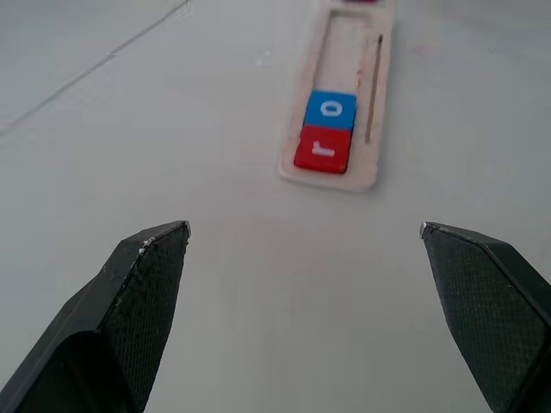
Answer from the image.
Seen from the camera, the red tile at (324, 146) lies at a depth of 21 centimeters.
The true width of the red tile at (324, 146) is 3 centimeters.
